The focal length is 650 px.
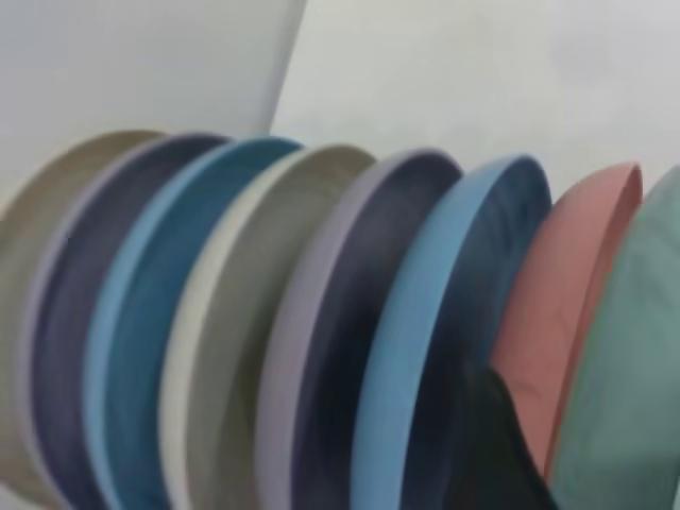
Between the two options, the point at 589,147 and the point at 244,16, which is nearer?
the point at 589,147

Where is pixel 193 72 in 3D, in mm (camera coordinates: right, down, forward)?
(-119, -148, 509)

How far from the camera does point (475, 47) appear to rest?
45.4 cm

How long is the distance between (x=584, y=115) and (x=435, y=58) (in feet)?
0.372

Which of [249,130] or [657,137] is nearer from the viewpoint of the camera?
[657,137]

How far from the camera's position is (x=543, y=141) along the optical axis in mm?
413

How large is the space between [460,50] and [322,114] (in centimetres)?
10.7

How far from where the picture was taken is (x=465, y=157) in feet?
1.410

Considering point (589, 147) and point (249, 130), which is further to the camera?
point (249, 130)

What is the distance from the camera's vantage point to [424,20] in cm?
47.5

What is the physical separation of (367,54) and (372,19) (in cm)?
3.1

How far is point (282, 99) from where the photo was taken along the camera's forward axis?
501 mm

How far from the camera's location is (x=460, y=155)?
16.98 inches

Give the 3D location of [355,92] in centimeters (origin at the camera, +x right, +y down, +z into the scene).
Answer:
(0.6, -12.4, 47.4)

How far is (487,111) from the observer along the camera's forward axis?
0.435 meters

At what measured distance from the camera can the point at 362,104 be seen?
469 millimetres

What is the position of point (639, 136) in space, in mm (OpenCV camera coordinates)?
(174, -76, 393)

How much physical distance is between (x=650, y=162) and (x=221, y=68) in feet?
1.060

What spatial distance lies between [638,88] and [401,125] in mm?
150

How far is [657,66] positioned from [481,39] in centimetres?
11.5

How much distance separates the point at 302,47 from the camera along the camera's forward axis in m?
0.506
